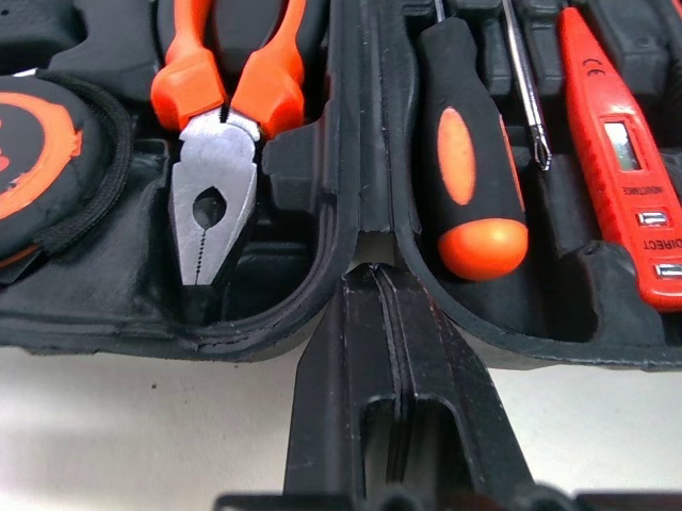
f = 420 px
how far between pixel (425, 198) and pixel (333, 172)
1: 1.6 centimetres 2: 0.9 centimetres 3: 2.8 centimetres
3
Distance of pixel (425, 198) from the lens?
1: 17.6 centimetres 2: 11.7 centimetres
2
How far from pixel (620, 347) is pixel (524, 183)?
1: 17.7 centimetres 2: 5.7 centimetres 3: 10.1 centimetres 4: 3.3 centimetres
2
What's the distance from my viewpoint to pixel (620, 347)?
1: 13.9 centimetres 2: 9.2 centimetres 3: 21.2 centimetres 4: 6.0 centimetres
2
